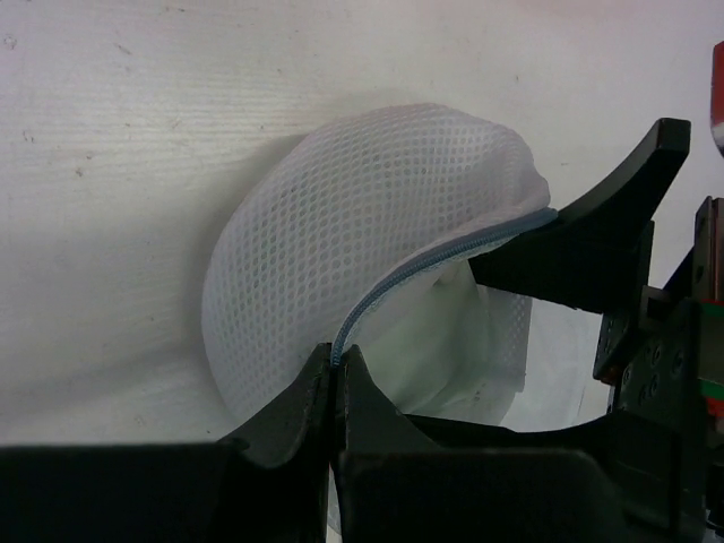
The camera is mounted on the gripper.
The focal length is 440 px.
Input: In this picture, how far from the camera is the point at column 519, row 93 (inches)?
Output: About 11.7 inches.
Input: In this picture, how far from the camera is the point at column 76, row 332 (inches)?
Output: About 6.6 inches.
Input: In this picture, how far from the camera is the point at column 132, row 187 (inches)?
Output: About 6.8 inches.
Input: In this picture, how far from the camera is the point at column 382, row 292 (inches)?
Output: About 5.6 inches.
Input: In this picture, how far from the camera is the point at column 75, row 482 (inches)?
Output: About 1.2 inches.
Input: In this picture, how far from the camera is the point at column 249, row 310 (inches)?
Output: About 6.7 inches.
